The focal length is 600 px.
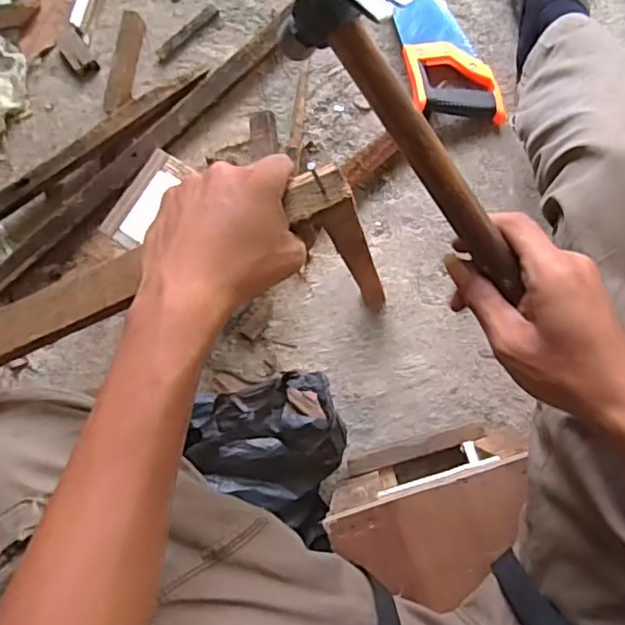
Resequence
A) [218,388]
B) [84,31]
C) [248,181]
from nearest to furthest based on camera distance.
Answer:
[248,181], [218,388], [84,31]

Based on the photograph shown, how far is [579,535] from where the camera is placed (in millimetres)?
419

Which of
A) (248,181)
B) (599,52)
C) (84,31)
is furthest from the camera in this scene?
(84,31)

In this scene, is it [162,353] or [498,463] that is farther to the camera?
[498,463]

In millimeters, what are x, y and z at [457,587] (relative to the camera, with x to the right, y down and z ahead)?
(133, 243, 549)

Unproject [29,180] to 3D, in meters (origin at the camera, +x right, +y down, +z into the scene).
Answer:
(-0.360, -0.175, 0.821)

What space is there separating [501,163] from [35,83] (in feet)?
2.177

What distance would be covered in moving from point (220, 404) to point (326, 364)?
0.507 feet

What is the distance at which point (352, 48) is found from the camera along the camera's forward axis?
305mm

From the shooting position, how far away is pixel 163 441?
330mm

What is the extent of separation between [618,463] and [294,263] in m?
0.255

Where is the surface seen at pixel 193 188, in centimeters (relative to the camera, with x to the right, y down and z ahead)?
(-7.0, -7.7, 37.2)

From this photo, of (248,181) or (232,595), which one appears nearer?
(248,181)

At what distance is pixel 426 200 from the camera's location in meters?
0.783

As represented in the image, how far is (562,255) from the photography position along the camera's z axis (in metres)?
0.313

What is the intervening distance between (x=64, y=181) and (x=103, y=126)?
99mm

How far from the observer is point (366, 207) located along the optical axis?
80.6cm

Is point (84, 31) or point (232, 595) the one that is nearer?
point (232, 595)

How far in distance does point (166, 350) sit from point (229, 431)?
14.19 inches

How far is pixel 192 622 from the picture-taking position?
407 mm

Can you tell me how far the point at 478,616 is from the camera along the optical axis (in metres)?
0.485

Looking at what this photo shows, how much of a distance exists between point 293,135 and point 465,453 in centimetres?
47.4

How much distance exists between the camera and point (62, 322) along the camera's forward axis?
40.6cm
